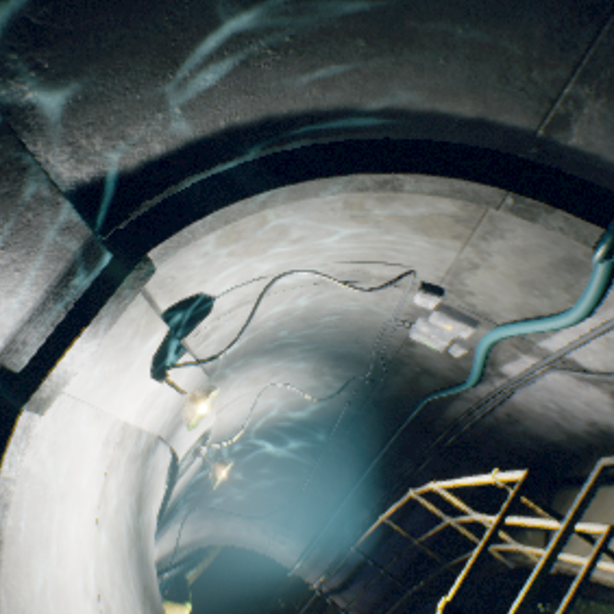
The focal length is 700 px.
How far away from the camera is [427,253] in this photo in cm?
571

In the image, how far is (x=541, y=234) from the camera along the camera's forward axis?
15.4 feet

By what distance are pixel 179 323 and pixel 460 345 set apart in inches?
121

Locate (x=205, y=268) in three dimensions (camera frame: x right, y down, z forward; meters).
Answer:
(-0.79, -0.30, 5.24)

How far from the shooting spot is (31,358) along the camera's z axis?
142 inches

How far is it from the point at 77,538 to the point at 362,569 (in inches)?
327

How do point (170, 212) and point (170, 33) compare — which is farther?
point (170, 212)

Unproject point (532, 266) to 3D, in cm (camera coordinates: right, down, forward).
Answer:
(156, -31, 518)

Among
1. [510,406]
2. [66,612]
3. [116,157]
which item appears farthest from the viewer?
[510,406]

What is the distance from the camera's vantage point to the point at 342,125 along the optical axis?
12.5ft

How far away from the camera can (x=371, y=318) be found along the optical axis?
7.94 metres

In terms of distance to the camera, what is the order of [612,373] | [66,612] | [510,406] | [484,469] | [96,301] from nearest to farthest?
[96,301] < [66,612] < [612,373] < [510,406] < [484,469]

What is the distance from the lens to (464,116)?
3716 mm

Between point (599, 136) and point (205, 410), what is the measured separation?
11.9 feet

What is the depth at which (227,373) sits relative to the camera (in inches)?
343

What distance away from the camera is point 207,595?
22783 mm

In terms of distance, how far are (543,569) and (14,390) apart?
2.64 meters

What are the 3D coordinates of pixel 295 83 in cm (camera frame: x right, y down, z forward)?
(-7, -110, 335)

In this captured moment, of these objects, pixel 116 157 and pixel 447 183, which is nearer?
pixel 116 157

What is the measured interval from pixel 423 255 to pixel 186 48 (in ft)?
11.0

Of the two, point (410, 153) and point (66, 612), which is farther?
point (66, 612)

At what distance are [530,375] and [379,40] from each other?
16.2 feet

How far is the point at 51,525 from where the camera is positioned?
4.95 metres
